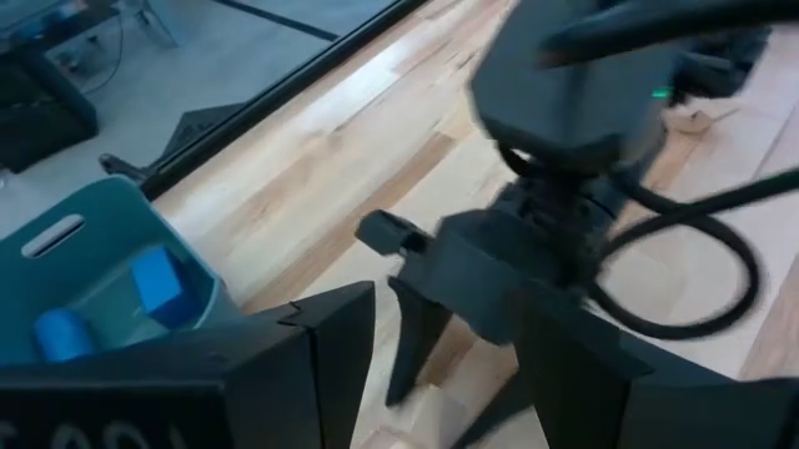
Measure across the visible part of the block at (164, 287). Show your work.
Real size ≈ 3.6 cm
Endpoints: (140, 300), (182, 278)
Size in pixels = √((182 − 140)² + (300 − 278)²) = 47 px
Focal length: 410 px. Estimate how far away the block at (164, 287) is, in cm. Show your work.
Distance = focal length × real size ÷ size in pixels = 410 × 3.6 ÷ 47 = 31.4 cm
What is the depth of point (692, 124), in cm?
35.8
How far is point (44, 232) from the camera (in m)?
0.33
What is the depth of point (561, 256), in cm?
20.0
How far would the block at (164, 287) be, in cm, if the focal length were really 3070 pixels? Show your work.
Distance = focal length × real size ÷ size in pixels = 3070 × 3.6 ÷ 47 = 235.1 cm
